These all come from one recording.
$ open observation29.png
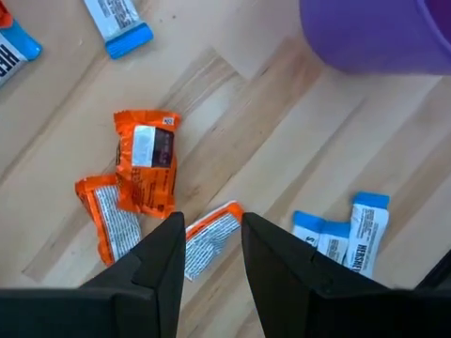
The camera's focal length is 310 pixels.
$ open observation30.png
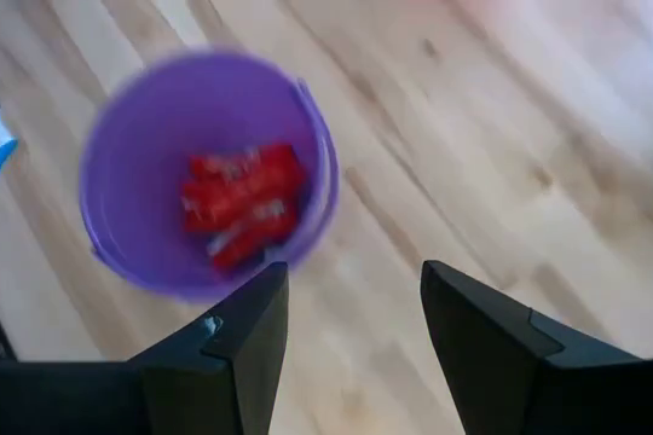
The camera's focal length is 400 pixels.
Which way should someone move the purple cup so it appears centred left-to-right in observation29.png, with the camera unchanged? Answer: left
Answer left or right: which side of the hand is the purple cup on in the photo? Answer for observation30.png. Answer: left
